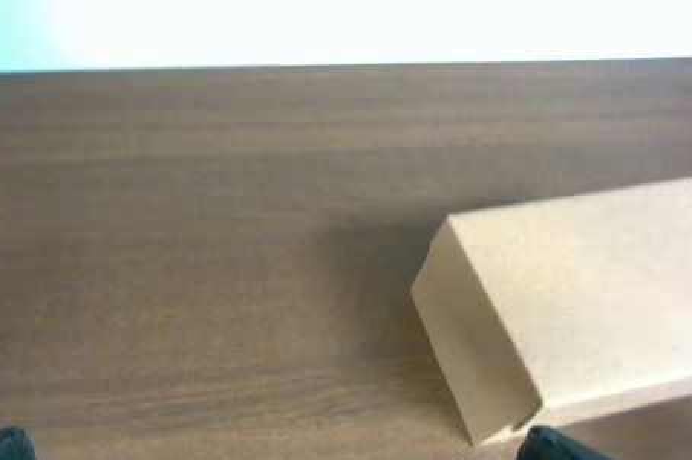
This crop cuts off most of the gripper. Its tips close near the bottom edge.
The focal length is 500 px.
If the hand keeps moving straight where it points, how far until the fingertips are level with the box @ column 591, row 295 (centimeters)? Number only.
19.8
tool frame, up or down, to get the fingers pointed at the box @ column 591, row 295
down
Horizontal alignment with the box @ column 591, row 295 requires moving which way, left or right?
right
